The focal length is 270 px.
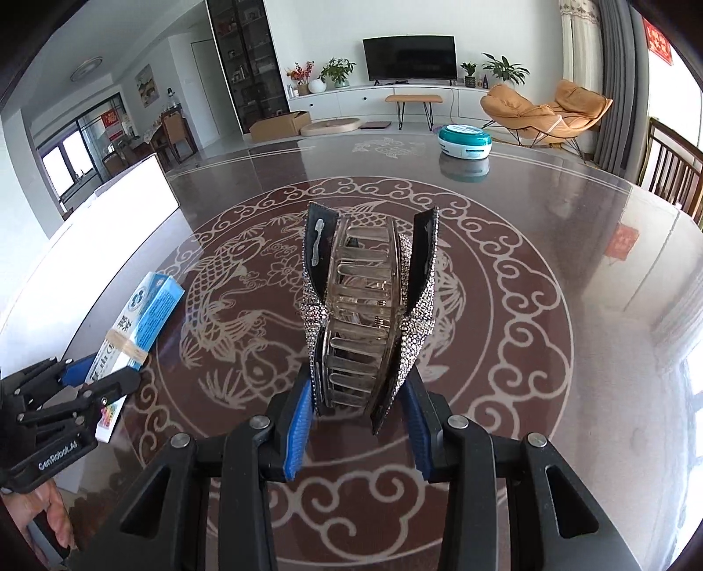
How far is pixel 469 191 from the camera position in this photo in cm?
24.4

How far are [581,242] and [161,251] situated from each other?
1.500 ft

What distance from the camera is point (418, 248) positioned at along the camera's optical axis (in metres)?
0.093

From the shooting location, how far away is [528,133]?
1.120 meters

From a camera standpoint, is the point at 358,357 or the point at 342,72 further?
the point at 342,72

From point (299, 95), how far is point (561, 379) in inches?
131.82

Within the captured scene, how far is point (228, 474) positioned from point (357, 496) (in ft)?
0.236

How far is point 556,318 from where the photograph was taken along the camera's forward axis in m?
0.139

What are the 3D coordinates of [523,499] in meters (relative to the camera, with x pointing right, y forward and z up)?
(0.044, 0.047, -0.053)

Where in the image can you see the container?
(118, 219)

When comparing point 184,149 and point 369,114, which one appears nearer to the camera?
point 369,114

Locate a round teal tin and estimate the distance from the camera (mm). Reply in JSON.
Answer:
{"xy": [464, 140], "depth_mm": 282}

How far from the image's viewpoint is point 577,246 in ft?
0.577

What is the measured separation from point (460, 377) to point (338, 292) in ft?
0.267

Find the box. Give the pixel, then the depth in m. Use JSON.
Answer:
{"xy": [147, 314], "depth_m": 0.158}

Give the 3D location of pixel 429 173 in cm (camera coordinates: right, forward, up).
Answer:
(8.4, 27.9, 14.7)

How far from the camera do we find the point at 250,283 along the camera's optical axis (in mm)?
198

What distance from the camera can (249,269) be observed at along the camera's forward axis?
21.0 cm

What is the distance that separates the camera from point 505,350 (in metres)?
0.133

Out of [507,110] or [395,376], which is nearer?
[395,376]
